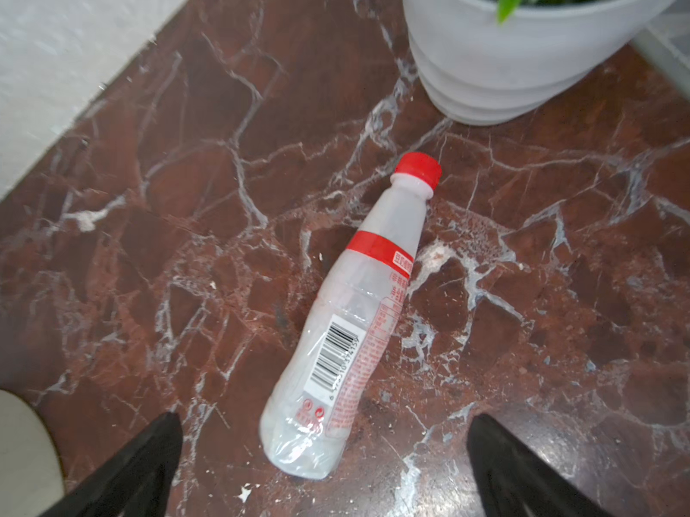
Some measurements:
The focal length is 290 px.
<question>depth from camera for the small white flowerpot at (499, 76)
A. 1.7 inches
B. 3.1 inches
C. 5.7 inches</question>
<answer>C</answer>
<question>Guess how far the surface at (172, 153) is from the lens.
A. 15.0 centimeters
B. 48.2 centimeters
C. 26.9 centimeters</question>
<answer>C</answer>
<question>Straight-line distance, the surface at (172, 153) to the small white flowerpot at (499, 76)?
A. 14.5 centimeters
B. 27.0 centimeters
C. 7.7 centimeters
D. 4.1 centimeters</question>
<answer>B</answer>
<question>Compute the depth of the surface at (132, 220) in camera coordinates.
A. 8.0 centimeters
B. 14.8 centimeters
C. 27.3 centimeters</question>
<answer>C</answer>
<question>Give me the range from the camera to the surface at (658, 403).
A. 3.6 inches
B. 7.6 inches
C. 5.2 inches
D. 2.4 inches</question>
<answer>B</answer>
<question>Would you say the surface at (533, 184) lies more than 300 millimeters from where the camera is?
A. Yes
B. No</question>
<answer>B</answer>
